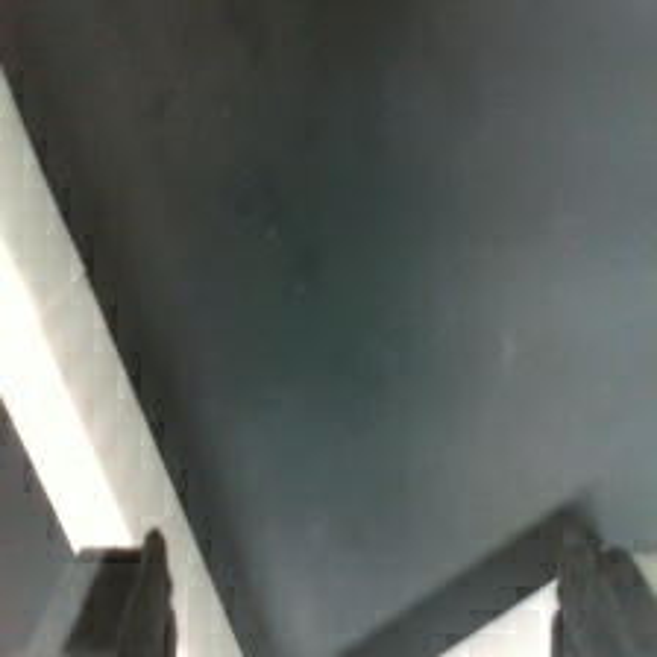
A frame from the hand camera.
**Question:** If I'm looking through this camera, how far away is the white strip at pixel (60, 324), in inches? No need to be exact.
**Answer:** Around 5 inches

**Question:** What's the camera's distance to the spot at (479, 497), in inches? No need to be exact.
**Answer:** Around 7 inches

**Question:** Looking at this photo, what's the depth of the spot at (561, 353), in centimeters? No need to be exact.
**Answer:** Around 17 centimeters

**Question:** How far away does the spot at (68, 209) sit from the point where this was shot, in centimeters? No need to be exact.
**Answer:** Around 17 centimeters

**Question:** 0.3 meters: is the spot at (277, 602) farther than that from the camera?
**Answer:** No

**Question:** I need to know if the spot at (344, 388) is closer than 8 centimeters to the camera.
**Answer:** No

